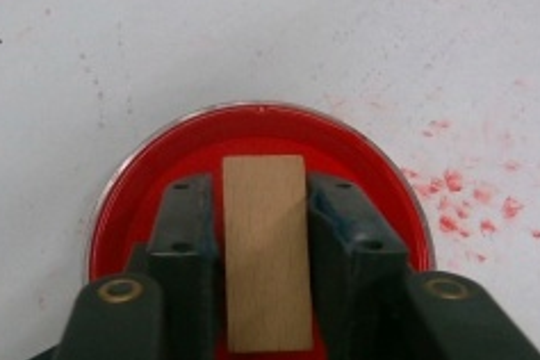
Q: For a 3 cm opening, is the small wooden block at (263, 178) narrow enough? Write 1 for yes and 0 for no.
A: 1
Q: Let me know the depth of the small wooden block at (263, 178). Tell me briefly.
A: Measured from the camera, the small wooden block at (263, 178) is 10 cm away.
